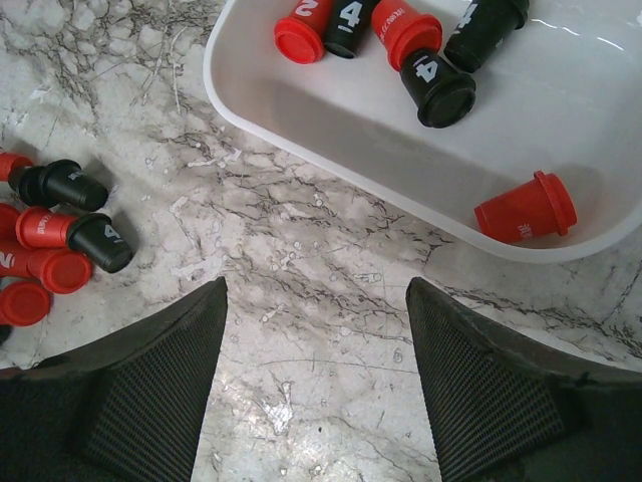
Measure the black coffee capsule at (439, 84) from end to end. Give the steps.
Physical size: about 4.7 cm
Edge pixels: (424, 48), (456, 122)
Size in pixels = sqrt((456 - 424)^2 + (122 - 48)^2) = 81 px
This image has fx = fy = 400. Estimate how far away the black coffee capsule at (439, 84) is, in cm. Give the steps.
Distance from the camera = focal length * physical size / size in pixels = 400 * 4.7 / 81 = 23.2 cm
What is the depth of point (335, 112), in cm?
27.2
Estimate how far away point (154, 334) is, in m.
0.091
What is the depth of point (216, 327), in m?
0.133
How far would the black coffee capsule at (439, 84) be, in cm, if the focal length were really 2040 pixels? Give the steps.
Distance from the camera = focal length * physical size / size in pixels = 2040 * 4.7 / 81 = 118.4 cm
